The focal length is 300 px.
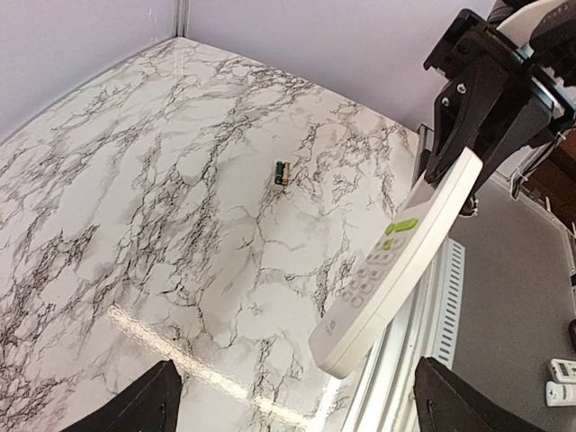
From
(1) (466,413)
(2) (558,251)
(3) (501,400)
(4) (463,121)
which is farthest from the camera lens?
(2) (558,251)

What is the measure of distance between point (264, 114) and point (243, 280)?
340 millimetres

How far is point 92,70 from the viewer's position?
537 mm

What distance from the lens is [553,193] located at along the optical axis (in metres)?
1.572

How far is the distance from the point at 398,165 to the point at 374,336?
0.495 metres

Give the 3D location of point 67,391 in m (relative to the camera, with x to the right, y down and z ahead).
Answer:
(-0.241, 0.180, 0.227)

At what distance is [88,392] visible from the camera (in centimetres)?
23.5

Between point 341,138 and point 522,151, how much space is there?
48.6cm

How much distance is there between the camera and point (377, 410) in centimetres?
29.7

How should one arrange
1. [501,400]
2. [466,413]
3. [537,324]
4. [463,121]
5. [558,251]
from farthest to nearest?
[558,251]
[537,324]
[501,400]
[463,121]
[466,413]

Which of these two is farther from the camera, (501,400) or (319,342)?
(501,400)

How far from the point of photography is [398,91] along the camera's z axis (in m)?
0.648

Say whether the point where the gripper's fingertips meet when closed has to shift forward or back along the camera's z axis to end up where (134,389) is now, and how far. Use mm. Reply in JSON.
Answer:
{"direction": "back", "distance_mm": 23}

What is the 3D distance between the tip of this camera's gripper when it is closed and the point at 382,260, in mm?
78

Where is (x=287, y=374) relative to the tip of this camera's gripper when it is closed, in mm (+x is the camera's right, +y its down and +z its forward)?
(-8, 113, 211)

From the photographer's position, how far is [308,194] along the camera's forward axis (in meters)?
0.461

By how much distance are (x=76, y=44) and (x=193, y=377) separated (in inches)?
26.50

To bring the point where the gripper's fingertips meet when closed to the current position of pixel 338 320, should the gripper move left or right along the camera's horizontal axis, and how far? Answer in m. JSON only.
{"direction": "right", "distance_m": 0.021}

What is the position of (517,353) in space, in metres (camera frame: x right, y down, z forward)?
(0.369, 0.216, 0.376)

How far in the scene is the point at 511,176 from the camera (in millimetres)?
647

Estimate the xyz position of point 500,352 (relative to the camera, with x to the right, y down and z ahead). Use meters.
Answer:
(0.326, 0.204, 0.372)

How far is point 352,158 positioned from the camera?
53.8cm

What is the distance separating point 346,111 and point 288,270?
0.416 metres

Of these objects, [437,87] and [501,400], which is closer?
[501,400]

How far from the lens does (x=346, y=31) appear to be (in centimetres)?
59.7

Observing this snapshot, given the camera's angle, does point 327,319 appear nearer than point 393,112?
Yes

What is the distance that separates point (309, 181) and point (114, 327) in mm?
346
